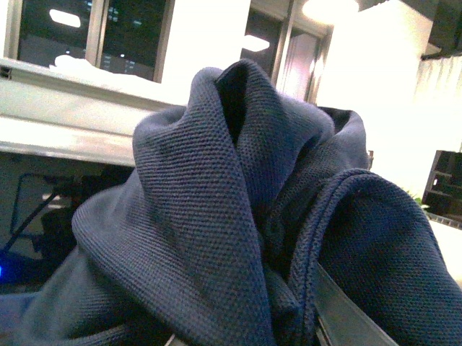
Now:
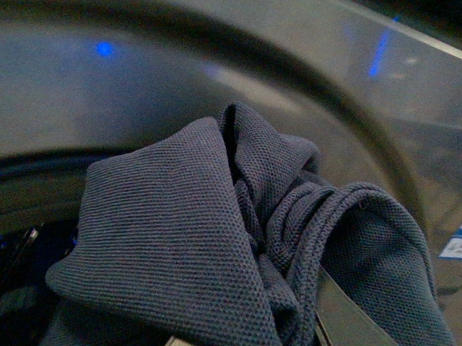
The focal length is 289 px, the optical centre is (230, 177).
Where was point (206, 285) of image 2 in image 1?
moved
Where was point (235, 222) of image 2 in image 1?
moved
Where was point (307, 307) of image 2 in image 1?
on the gripper
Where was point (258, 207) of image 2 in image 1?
moved
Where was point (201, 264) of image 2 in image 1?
moved
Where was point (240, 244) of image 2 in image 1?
moved
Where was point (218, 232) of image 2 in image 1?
moved
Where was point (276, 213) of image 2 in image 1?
moved
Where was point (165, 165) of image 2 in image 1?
moved
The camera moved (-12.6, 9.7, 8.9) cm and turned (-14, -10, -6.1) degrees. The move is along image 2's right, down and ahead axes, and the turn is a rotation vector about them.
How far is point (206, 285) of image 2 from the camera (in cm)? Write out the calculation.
Match in image 1: it moved, so can't triangulate
Estimated depth ≈ 6.0 cm
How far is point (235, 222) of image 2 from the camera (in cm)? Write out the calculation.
Match in image 1: it moved, so can't triangulate
Estimated depth ≈ 6.6 cm
